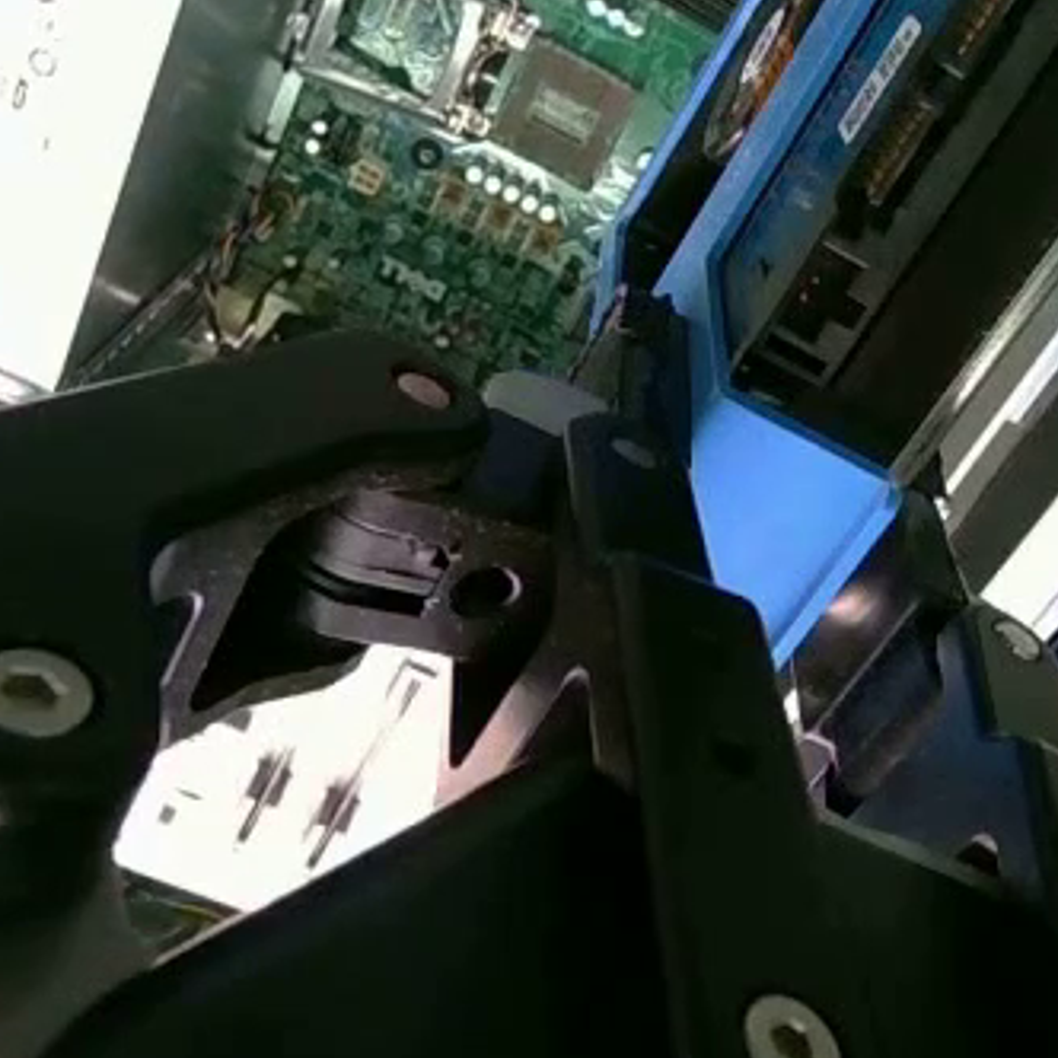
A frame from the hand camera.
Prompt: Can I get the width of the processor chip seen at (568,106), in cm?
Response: around 4.1 cm

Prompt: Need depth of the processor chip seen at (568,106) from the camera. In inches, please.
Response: around 17.5 in

